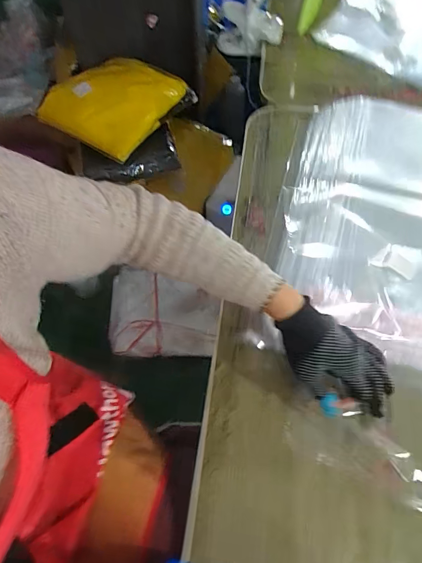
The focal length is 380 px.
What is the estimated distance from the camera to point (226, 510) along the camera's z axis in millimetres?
422

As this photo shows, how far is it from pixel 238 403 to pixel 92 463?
18.6 centimetres

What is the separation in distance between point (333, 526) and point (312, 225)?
15.39 inches

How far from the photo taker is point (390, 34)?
0.808 m

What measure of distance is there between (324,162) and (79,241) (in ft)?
1.496

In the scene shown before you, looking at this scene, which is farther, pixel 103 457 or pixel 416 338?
pixel 416 338

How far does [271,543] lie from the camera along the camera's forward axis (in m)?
0.403

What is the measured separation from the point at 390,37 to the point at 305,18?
1.214ft

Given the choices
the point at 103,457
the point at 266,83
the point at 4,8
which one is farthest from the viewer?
the point at 4,8

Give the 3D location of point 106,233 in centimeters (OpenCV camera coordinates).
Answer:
(-9.6, -4.3, 34.5)

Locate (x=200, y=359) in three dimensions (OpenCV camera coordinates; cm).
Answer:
(-2.6, 18.9, 92.2)

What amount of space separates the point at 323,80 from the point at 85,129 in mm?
510

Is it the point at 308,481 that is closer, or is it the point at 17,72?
the point at 308,481

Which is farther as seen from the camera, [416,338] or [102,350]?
[102,350]

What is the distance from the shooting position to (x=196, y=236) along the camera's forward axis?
412mm

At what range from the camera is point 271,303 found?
1.322 ft

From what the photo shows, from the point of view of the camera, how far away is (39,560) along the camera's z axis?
17.00 inches

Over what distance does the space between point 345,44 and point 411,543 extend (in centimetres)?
91.4

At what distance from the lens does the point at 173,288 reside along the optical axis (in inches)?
37.39

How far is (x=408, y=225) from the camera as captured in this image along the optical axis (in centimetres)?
56.9

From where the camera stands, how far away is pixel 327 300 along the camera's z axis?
0.519 m

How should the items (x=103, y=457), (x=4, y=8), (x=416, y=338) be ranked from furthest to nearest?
(x=4, y=8) → (x=416, y=338) → (x=103, y=457)

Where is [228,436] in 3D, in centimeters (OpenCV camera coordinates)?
(2.1, 18.3, 44.6)
